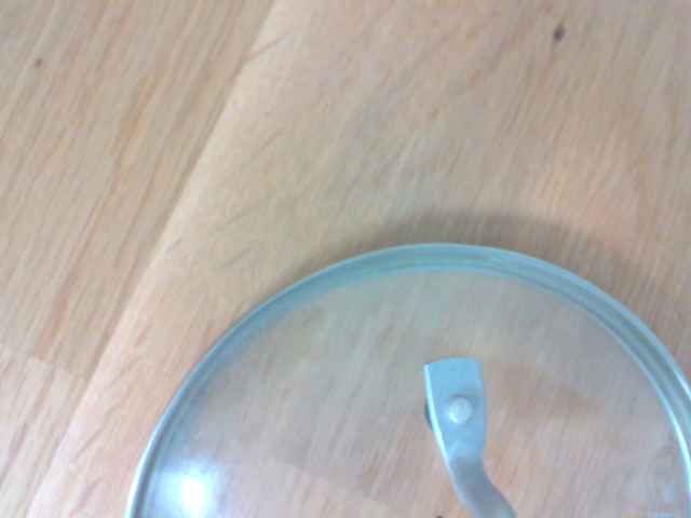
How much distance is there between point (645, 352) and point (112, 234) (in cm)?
15.3

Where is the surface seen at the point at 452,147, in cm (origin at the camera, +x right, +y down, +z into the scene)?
(3.0, -3.0, 18.8)

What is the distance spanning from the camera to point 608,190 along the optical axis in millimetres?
193

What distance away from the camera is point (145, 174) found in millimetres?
179

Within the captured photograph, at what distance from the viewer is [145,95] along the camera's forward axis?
17.9 centimetres

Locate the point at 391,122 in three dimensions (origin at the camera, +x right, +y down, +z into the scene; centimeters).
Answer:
(1.3, -3.7, 18.7)

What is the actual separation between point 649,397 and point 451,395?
5.8cm

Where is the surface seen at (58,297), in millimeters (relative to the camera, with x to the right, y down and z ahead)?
(-76, 12, 175)

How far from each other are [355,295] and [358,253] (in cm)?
1.2

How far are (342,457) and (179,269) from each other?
6.9cm

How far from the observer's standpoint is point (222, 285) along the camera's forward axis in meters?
0.180

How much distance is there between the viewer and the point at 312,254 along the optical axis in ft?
0.600

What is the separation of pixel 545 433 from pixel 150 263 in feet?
0.396

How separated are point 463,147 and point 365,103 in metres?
0.031

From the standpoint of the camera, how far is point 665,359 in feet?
0.624

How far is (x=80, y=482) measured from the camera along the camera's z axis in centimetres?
17.4

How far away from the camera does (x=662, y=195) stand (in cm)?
19.5

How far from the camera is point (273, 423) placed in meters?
0.180
